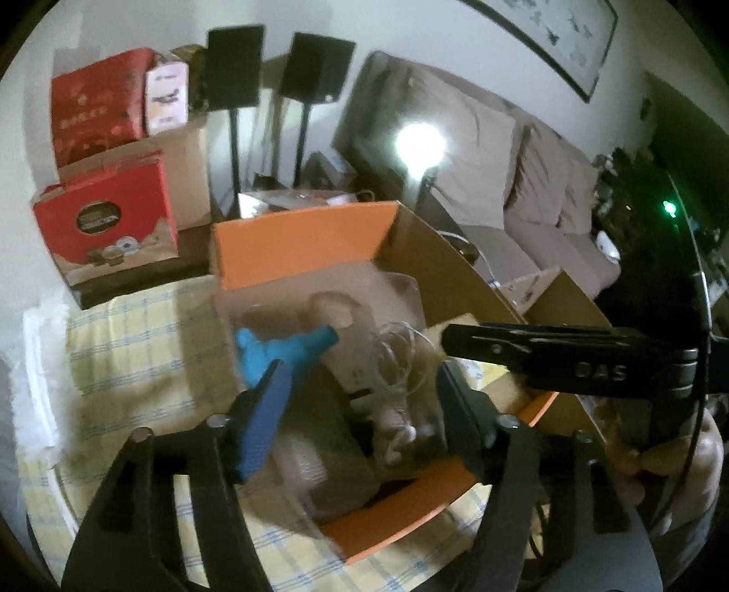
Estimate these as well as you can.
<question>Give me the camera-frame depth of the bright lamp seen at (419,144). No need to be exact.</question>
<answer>Roughly 24 in.</answer>
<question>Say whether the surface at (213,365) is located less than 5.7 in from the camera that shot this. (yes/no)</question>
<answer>No.</answer>
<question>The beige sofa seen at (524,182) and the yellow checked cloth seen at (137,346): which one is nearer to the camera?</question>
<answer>The yellow checked cloth.</answer>
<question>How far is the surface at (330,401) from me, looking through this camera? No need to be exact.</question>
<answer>Roughly 10 in.</answer>
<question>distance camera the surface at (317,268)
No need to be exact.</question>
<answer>Roughly 14 in.</answer>
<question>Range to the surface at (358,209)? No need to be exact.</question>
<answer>Roughly 13 in.</answer>
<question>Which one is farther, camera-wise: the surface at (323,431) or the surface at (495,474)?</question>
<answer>The surface at (323,431).</answer>
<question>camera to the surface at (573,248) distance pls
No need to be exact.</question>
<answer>Roughly 49 in.</answer>
